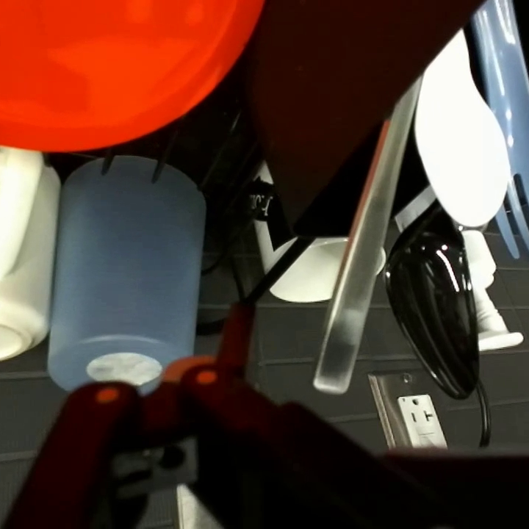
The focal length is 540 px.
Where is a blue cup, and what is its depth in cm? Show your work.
Position in the image: (126, 265)
Opposite edges: (55, 269), (200, 282)
Size in pixels = sqrt((200 - 55)^2 + (282 - 269)^2) = 146 px
Actual size ≈ 7.6 cm
Distance = focal length * actual size / size in pixels = 540 * 7.6 / 146 = 28.1 cm
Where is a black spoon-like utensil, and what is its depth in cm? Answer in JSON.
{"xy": [434, 308], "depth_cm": 21.0}
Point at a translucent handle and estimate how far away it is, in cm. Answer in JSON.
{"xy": [361, 272], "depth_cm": 16.8}
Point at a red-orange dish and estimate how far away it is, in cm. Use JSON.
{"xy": [49, 66], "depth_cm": 20.9}
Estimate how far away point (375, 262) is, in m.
0.171
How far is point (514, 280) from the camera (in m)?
0.577
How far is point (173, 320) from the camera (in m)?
0.274
